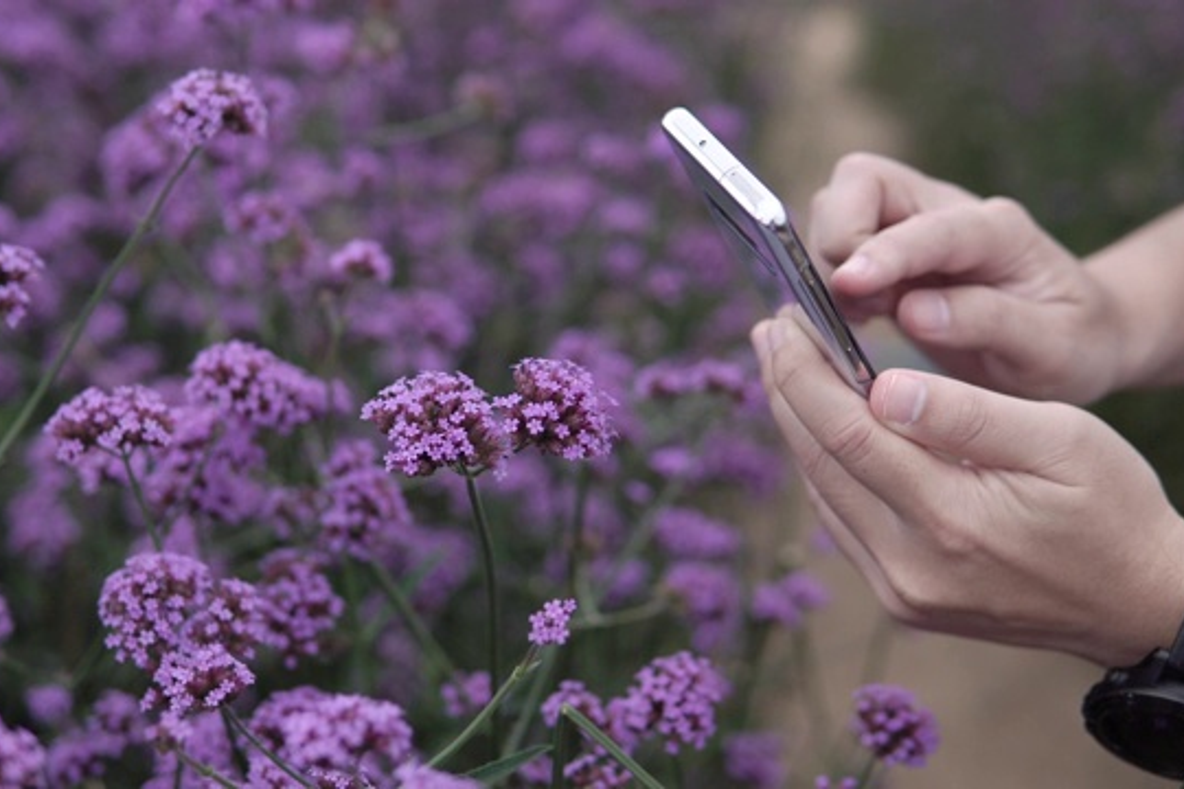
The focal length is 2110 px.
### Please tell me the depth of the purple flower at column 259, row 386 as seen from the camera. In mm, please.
783 millimeters

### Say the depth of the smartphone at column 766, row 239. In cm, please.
67.8 centimeters

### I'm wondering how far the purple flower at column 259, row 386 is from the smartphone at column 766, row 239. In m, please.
0.210 meters

